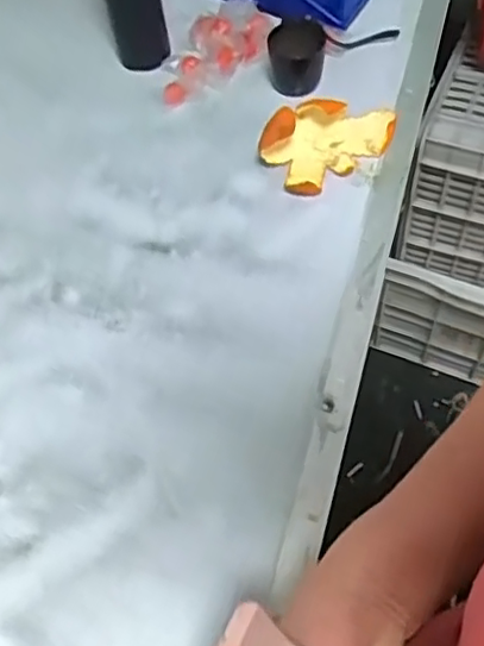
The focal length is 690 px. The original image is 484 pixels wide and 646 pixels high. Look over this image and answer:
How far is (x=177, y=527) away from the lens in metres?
0.47

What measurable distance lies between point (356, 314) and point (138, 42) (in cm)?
36.0

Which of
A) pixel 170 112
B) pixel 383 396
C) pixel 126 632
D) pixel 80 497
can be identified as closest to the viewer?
pixel 126 632

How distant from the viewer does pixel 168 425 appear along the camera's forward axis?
0.51 meters

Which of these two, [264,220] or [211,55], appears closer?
[264,220]

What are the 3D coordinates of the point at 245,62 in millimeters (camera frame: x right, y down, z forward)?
(4, -259, 696)

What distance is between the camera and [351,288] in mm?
561

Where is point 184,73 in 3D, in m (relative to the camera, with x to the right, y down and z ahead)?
(-0.056, -0.245, 0.685)

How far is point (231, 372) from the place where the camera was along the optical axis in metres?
0.53

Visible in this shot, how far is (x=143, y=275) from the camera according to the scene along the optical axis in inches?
22.82

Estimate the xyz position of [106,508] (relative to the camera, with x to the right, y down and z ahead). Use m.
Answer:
(-0.094, 0.129, 0.479)

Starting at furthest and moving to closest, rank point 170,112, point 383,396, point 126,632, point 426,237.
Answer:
point 383,396
point 426,237
point 170,112
point 126,632

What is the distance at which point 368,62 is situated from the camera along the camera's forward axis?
0.69 m

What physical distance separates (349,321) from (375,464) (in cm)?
65.6

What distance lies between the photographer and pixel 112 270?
0.58m

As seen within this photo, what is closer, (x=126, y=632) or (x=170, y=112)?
(x=126, y=632)

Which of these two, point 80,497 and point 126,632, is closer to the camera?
point 126,632

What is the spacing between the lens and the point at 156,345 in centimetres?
54.6

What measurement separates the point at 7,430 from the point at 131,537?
128mm

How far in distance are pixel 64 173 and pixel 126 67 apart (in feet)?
0.46

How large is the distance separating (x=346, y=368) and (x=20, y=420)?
0.816 ft

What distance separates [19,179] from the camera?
0.66 m

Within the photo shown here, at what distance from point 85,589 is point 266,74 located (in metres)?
0.49
